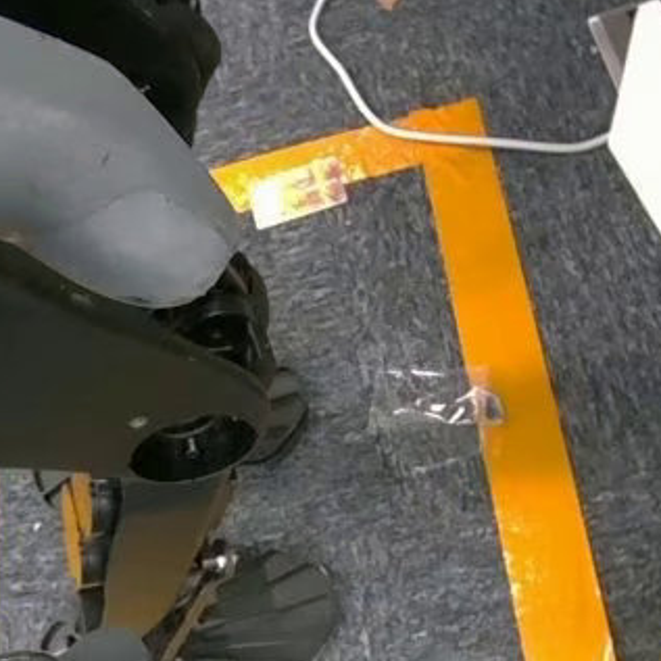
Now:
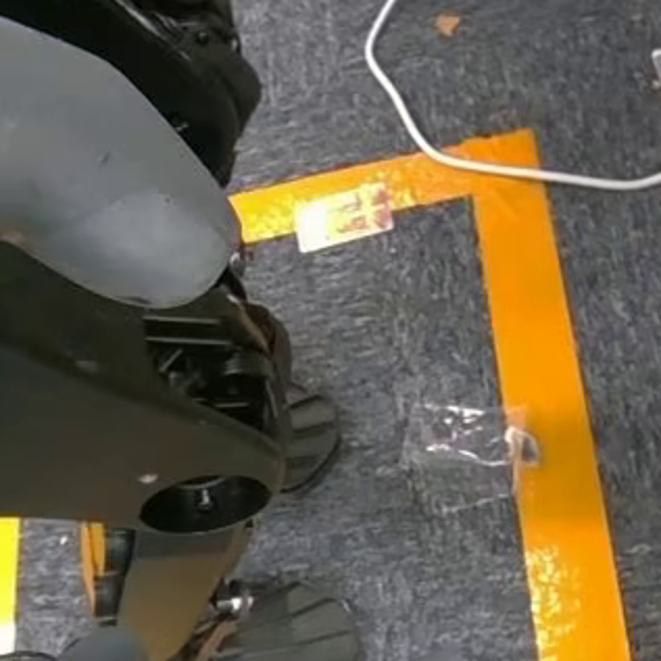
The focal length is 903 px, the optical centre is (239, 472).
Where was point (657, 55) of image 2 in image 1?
[593, 21]
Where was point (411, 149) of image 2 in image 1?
[360, 123]
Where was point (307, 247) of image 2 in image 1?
[263, 223]
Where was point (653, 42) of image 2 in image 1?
[588, 10]
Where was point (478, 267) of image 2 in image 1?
[432, 235]
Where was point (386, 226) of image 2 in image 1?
[340, 199]
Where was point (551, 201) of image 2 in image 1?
[499, 167]
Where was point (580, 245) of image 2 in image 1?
[530, 207]
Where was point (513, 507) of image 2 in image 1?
[481, 465]
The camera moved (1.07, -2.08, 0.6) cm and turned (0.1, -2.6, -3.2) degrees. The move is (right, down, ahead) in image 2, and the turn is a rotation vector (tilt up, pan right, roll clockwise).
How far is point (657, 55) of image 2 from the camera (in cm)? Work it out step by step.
Same point in image 1: (593, 21)
Lens distortion: small
With the camera's turn undone = (593, 21) rotated by (-0.1, 2.6, 3.2) degrees = (666, 36)
Parallax in y = 36 - 55 = -19 px
Pixels from centre = 36 - 472 = -436 px
Depth = (focal length * move down - pixels from centre * move ahead) / parallax = (903 * (-2.08) - (-436) * 0.6) / (-19) = (-1878.24 - (-261.6)) / (-19) = -1616.64 / (-19) = 85.1 cm
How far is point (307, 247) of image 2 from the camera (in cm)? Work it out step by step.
Same point in image 1: (263, 223)
Lens distortion: small
With the camera's turn undone = (263, 223) rotated by (-0.1, 2.6, 3.2) degrees = (318, 227)
Parallax in y = 227 - 247 = -20 px
Pixels from centre = 227 - 472 = -245 px
Depth = (focal length * move down - pixels from centre * move ahead) / parallax = (903 * (-2.08) - (-245) * 0.6) / (-20) = (-1878.24 - (-147)) / (-20) = -1731.24 / (-20) = 86.6 cm
